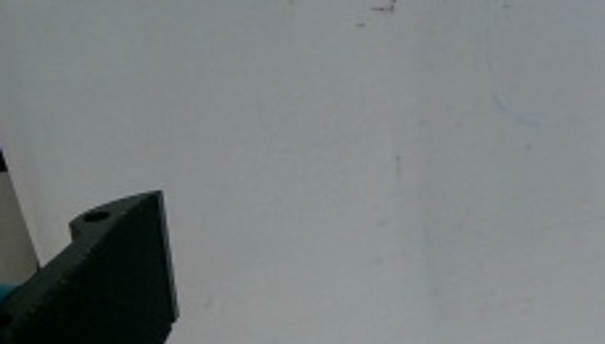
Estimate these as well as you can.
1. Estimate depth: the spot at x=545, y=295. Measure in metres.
0.391 m
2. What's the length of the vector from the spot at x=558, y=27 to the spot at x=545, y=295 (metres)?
0.185 m
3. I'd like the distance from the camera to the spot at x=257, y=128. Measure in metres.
0.359 m
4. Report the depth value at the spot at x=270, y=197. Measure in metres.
0.372 m
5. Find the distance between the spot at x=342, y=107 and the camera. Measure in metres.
0.353 m
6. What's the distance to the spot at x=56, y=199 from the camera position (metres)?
0.377 m
